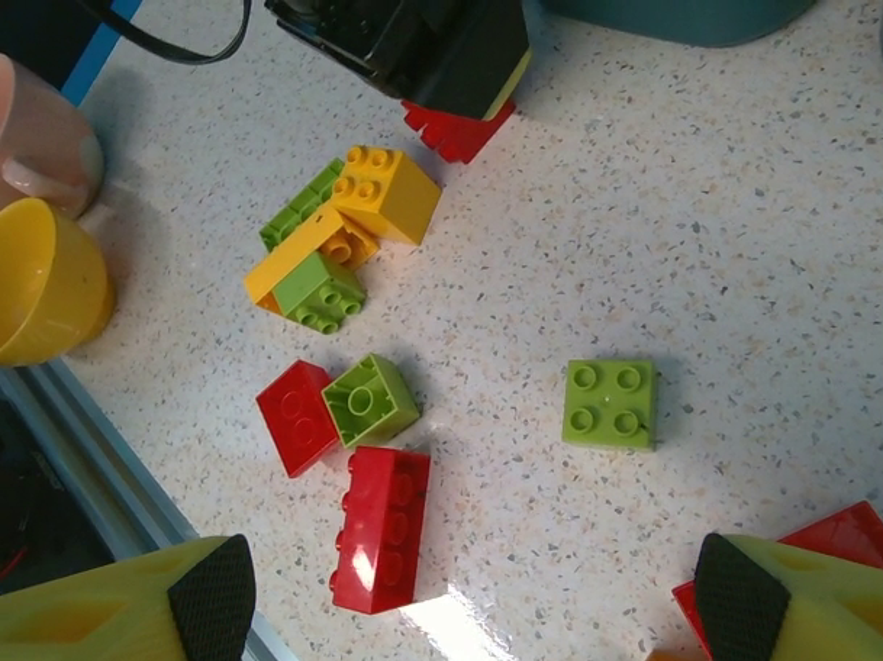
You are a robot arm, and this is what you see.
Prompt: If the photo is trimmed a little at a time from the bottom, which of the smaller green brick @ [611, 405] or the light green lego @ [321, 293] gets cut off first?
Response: The smaller green brick.

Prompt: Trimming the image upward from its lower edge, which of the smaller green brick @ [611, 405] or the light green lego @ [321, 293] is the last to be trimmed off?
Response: The light green lego.

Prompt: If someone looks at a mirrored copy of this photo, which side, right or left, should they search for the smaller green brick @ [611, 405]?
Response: Left.

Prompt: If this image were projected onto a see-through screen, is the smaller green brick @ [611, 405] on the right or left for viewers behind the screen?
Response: Left.

